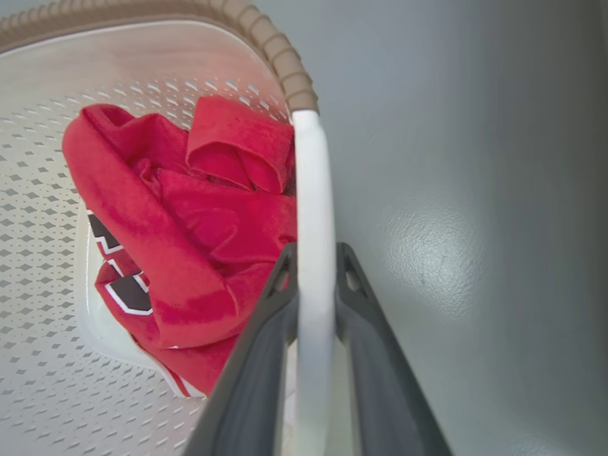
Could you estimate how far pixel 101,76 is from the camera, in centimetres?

Roughly 18.5 centimetres.

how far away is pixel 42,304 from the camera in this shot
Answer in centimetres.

Estimated at 25.9 centimetres.

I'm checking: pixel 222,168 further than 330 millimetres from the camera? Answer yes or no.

No.

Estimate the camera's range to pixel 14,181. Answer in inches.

Approximately 9.5 inches.

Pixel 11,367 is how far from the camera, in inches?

Around 8.7 inches.

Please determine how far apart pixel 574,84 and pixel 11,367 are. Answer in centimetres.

Somewhere around 42.9 centimetres.

